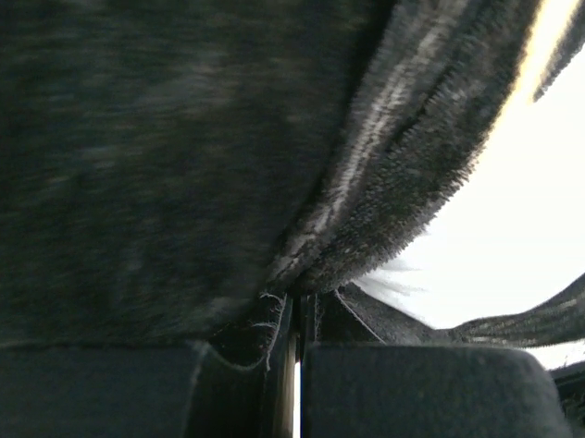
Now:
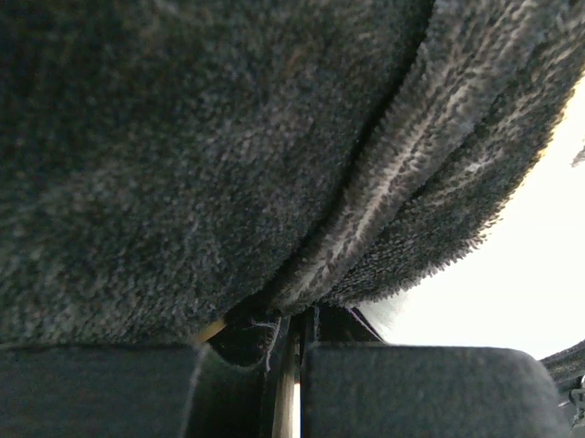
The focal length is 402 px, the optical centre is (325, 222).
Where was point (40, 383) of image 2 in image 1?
on the gripper
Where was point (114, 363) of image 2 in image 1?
on the gripper
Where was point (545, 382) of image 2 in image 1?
on the gripper
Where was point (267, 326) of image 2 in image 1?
on the gripper
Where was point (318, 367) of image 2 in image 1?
on the gripper
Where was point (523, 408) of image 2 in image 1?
on the gripper
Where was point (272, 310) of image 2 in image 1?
on the gripper
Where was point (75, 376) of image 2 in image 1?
on the gripper
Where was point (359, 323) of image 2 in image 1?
on the gripper
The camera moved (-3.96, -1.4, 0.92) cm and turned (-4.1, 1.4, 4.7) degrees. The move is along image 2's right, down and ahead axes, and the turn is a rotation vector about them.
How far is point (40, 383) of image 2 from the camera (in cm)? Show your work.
In image 1: it moves with the camera, so can't triangulate
Depth by eye ≈ 3.1 cm
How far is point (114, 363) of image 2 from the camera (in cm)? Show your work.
In image 1: it moves with the camera, so can't triangulate
Depth by eye ≈ 3.2 cm
